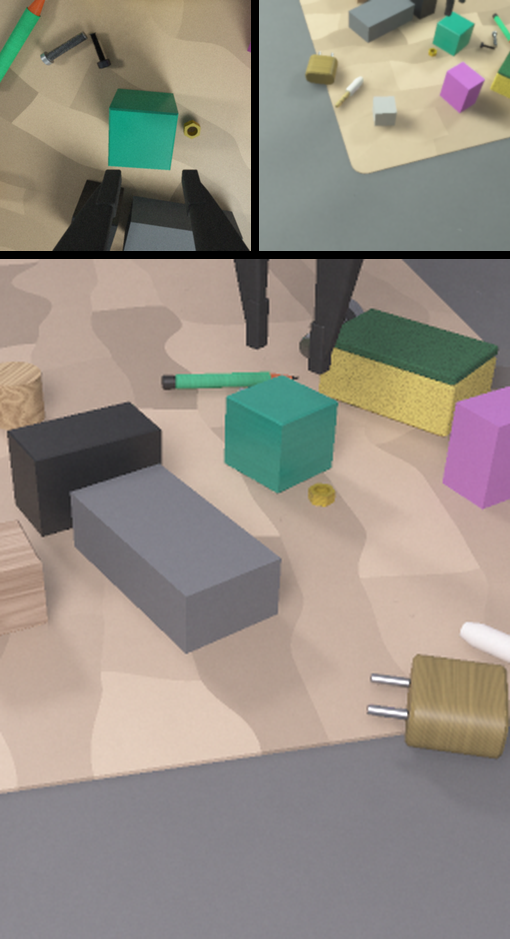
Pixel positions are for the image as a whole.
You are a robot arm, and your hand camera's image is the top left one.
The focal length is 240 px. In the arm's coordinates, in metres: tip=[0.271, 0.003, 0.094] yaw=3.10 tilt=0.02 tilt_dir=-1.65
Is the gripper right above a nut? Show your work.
Nut: at (193, 133)
Where the gripper would land: (151, 149)
Offset right in the picture ~ 0.035 m
Offset up in the picture ~ -0.009 m (measured parallel to the ground, though from here the point appears above the landing spot)
Picture right, in the arm's axes = (cos(yaw), sin(yaw)) = (cos(3.10), sin(3.10)) = (-0.999, 0.042)
Picture up, in the arm's axes = (-sin(yaw), cos(yaw)) = (-0.042, -0.999)
Move = offset right * picture right + offset up * picture up = 0.035 * (-0.999, 0.042) + (-0.009) * (-0.042, -0.999) = (-0.035, 0.010) m
Target = tip + move = (0.271, 0.003) + (-0.035, 0.010) = (0.236, 0.013) m
Length of the move = sqrt((-0.035)**2 + 0.010**2) = 0.036 m
Lined up (within 0.02 m)? 0.036 >= 0.02, so no
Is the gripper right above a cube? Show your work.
Cube: at (142, 129)
Where the gripper would land: (151, 149)
Offset right in the picture ~ -0.007 m
Offset up in the picture ~ 0.015 m
Picture right, in the arm's axes = (cos(yaw), sin(yaw)) = (cos(3.10), sin(3.10)) = (-0.999, 0.042)
Picture up, in the arm's axes = (-sin(yaw), cos(yaw)) = (-0.042, -0.999)
Move = offset right * picture right + offset up * picture up = -0.007 * (-0.999, 0.042) + 0.015 * (-0.042, -0.999) = (0.006, -0.015) m
Target = tip + move = (0.271, 0.003) + (0.006, -0.015) = (0.277, -0.012) m
Length of the move = sqrt(0.006**2 + (-0.015)**2) = 0.016 m
Lined up (within 0.02 m)? 0.016 < 0.02, so yes
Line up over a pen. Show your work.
Pen: at (14, 43)
Where the gripper would land: (151, 149)
Offset right in the picture ~ -0.094 m
Offset up in the picture ~ 0.062 m
Picture right, in the arm's axes = (cos(yaw), sin(yaw)) = (cos(3.10), sin(3.10)) = (-0.999, 0.042)
Picture up, in the arm's axes = (-sin(yaw), cos(yaw)) = (-0.042, -0.999)
Move = offset right * picture right + offset up * picture up = -0.094 * (-0.999, 0.042) + 0.062 * (-0.042, -0.999) = (0.091, -0.066) m
Target = tip + move = (0.271, 0.003) + (0.091, -0.066) = (0.362, -0.063) m
Length of the move = sqrt(0.091**2 + (-0.066)**2) = 0.112 m
Lined up before the move (within 0.02 m)? 0.112 >= 0.02, so no
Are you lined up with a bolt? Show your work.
Bolt: at (99, 52)
Where the gripper would land: (151, 149)
Offset right in the picture ~ -0.037 m
Offset up in the picture ~ 0.056 m
Picture right, in the arm's axes = (cos(yaw), sin(yaw)) = (cos(3.10), sin(3.10)) = (-0.999, 0.042)
Picture up, in the arm's axes = (-sin(yaw), cos(yaw)) = (-0.042, -0.999)
Move = offset right * picture right + offset up * picture up = -0.037 * (-0.999, 0.042) + 0.056 * (-0.042, -0.999) = (0.035, -0.057) m
Target = tip + move = (0.271, 0.003) + (0.035, -0.057) = (0.306, -0.054) m
Length of the move = sqrt(0.035**2 + (-0.057)**2) = 0.067 m
Lined up (within 0.02 m)? 0.067 >= 0.02, so no
